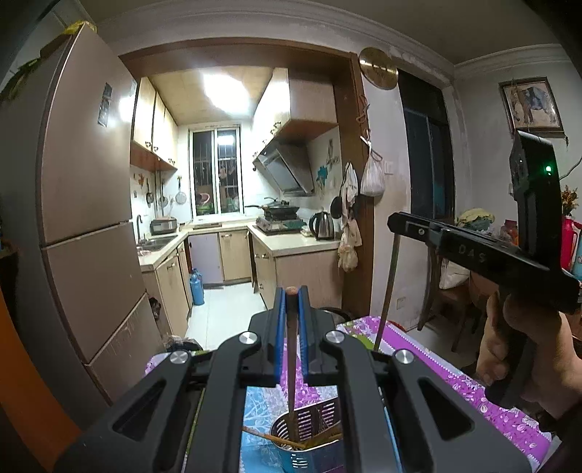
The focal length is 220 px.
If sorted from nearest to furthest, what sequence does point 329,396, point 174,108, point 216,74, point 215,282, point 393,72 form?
point 329,396 < point 393,72 < point 216,74 < point 174,108 < point 215,282

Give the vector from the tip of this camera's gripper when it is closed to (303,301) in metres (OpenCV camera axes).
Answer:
(0.006, -0.006, -0.027)

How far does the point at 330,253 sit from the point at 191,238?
6.096 ft

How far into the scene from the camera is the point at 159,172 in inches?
102.95

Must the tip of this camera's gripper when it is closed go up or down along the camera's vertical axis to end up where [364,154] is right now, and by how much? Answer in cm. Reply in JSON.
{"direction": "up", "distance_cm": 55.3}

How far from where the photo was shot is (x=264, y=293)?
2082 millimetres

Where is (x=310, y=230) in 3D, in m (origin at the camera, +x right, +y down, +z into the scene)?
(0.134, -0.076, 1.647)

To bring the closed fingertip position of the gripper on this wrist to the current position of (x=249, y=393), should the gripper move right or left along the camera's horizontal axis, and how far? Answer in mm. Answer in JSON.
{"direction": "left", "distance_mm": 94}

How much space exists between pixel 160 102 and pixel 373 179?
2.13 m

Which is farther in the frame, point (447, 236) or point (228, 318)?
point (228, 318)

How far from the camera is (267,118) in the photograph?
191.6 centimetres

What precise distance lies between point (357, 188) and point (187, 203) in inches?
98.08

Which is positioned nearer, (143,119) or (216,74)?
(143,119)

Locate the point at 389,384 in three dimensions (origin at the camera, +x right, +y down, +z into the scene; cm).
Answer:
(3.4, 5.0, 6.1)

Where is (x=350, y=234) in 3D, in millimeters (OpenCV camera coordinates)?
(369, -37, 1370)

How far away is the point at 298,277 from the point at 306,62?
1.49 metres

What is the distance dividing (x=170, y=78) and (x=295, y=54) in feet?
3.95

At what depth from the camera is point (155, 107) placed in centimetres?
153.3

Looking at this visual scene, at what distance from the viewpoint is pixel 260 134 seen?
232.3 centimetres

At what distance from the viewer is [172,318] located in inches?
55.07

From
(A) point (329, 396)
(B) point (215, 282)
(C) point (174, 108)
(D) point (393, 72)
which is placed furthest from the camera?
(B) point (215, 282)

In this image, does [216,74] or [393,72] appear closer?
[393,72]

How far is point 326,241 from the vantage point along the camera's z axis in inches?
63.71

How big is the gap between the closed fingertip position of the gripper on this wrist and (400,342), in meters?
0.57

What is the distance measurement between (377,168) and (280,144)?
1.05 meters

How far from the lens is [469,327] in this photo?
1368mm

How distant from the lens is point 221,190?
3.16m
